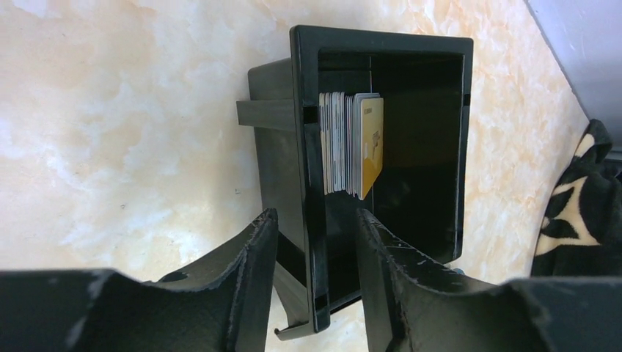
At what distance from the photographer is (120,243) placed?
171mm

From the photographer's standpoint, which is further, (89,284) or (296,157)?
(296,157)

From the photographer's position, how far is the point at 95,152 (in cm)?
15.8

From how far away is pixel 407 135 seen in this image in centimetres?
22.0

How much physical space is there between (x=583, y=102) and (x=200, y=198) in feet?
1.95

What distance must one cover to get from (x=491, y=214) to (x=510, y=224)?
6.2 cm

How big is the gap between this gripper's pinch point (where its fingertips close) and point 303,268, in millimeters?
27

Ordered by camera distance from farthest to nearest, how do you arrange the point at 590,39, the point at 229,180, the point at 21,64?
1. the point at 590,39
2. the point at 229,180
3. the point at 21,64

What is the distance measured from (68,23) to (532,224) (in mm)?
556

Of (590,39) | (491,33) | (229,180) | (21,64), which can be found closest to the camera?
(21,64)

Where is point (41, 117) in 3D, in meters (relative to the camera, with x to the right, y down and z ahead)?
(-0.126, -0.027, 0.144)

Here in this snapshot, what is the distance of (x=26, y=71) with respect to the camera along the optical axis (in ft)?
0.46

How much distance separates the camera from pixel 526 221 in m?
0.45

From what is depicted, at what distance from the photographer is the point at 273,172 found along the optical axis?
17.9cm

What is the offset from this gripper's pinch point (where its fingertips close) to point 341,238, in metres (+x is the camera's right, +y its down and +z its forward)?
(0.019, 0.028, 0.089)

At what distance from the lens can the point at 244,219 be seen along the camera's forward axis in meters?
0.21

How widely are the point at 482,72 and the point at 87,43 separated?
0.34 metres

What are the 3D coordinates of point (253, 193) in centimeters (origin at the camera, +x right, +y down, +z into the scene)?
(-4.1, 1.2, 20.9)

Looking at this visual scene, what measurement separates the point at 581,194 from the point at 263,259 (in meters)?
0.54

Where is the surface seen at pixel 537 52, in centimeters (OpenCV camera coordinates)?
(27.1, -15.2, 38.4)

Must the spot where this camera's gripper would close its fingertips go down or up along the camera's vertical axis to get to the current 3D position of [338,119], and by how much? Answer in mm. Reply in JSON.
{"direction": "up", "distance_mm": 48}

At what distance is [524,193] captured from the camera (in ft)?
1.42

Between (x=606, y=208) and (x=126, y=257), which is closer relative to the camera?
(x=126, y=257)

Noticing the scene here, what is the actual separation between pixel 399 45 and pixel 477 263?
340 millimetres

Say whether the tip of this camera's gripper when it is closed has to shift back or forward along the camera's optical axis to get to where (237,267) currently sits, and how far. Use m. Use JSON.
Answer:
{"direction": "back", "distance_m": 0.067}

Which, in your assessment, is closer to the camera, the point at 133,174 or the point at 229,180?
the point at 133,174

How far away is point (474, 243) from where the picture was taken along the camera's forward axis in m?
0.38
